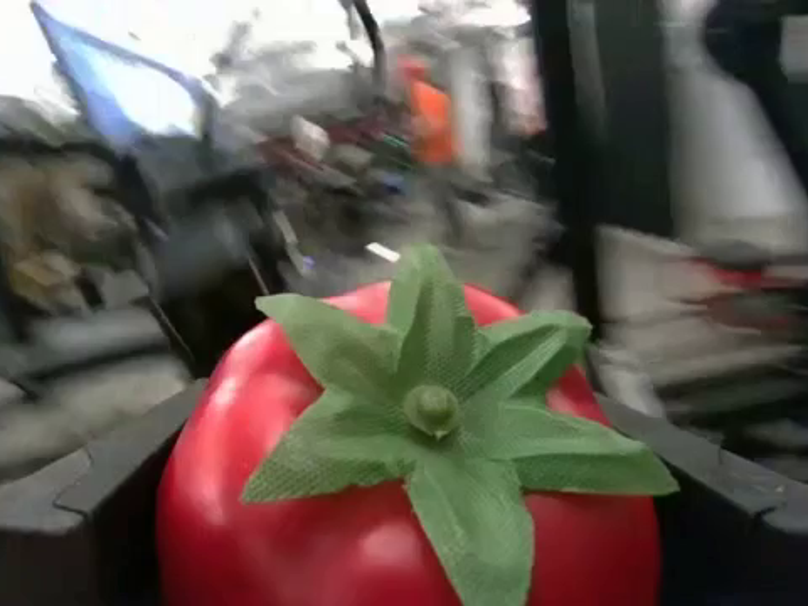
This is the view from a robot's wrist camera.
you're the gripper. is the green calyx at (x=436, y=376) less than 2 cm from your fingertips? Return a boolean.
false
